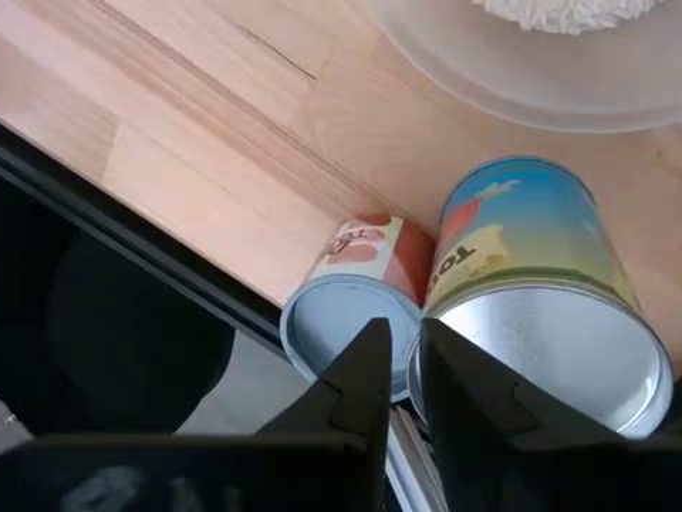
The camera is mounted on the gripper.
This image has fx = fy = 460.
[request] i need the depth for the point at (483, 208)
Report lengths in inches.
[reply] Roughly 5.9in
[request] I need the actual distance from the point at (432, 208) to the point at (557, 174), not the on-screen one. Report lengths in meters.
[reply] Roughly 0.054m
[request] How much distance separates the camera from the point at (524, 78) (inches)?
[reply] Roughly 6.6in
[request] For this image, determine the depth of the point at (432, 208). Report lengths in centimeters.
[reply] Roughly 20.3cm
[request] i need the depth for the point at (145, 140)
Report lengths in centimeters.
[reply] Roughly 23.1cm
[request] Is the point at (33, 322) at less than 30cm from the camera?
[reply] No
